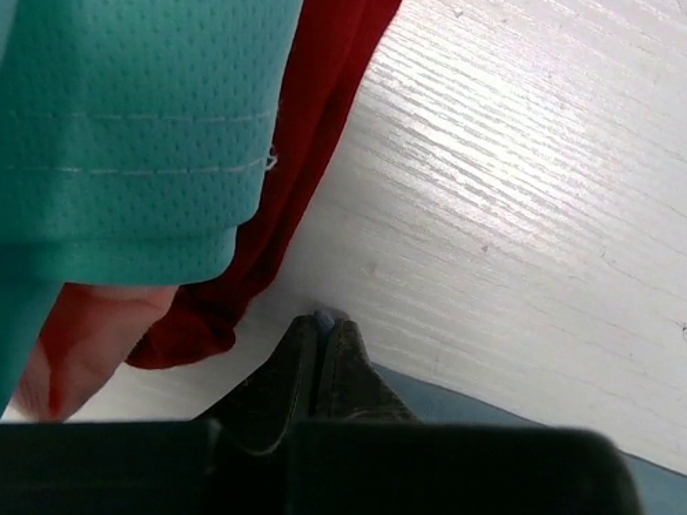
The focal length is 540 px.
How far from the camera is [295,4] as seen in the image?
6.1 cm

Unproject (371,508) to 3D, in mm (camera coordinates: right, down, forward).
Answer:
(2, 15, 31)

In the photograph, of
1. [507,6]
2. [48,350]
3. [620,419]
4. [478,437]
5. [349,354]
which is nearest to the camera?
[478,437]

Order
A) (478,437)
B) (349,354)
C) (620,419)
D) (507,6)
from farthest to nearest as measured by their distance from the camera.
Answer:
(620,419)
(507,6)
(349,354)
(478,437)

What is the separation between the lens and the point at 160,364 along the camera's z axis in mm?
128

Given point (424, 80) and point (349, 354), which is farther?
point (424, 80)

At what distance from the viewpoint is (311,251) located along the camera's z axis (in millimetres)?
147

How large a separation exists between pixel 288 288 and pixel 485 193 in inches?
2.33

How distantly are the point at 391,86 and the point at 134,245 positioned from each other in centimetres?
9.4

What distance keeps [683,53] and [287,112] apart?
102mm

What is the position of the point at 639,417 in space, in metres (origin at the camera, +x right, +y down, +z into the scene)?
(0.088, 0.048, 0.158)

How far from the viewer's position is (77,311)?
9.4 cm

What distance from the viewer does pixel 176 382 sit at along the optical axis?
155 mm

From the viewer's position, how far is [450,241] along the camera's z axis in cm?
14.7

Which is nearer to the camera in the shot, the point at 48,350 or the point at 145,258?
the point at 145,258

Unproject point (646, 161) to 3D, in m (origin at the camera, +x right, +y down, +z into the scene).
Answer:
(0.081, -0.025, 0.143)

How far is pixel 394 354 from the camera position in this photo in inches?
6.05

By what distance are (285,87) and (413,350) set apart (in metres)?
0.079

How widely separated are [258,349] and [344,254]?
3.7cm

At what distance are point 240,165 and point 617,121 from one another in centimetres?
11.6

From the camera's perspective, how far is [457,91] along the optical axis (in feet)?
0.456

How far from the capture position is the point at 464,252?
0.484 ft

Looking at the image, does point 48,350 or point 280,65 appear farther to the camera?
point 48,350
